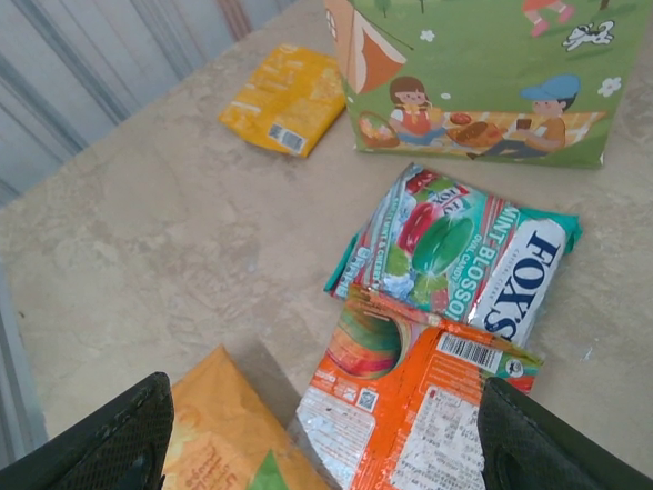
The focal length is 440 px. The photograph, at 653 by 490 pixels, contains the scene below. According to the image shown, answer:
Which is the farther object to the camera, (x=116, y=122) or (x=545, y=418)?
(x=116, y=122)

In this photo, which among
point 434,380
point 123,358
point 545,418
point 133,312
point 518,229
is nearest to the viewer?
point 545,418

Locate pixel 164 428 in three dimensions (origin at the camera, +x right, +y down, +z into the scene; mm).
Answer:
(-33, 37, 87)

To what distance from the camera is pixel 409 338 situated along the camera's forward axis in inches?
10.87

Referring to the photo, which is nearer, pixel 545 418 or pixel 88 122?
pixel 545 418

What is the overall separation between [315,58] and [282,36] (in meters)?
0.123

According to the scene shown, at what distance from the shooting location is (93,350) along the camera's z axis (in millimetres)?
381

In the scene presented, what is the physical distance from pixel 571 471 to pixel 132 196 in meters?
0.501

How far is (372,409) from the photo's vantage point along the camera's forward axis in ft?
0.866

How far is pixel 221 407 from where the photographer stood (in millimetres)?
275

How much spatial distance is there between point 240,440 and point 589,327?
232mm

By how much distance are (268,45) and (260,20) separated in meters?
0.131

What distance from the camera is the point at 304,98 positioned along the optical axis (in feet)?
1.550

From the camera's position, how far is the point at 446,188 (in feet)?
1.085

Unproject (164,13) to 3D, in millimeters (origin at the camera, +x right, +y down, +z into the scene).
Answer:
(-222, -317, 597)

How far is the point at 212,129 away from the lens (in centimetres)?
51.3

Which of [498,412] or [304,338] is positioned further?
[304,338]

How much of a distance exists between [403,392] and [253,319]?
144 millimetres

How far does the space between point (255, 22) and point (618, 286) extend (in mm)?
617

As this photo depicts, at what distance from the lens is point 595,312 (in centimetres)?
28.7

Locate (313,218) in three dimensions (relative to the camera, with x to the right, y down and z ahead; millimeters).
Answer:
(-12, -24, 397)

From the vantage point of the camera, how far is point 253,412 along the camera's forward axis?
0.271m

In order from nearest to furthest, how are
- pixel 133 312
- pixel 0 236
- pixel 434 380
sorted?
pixel 434 380
pixel 133 312
pixel 0 236
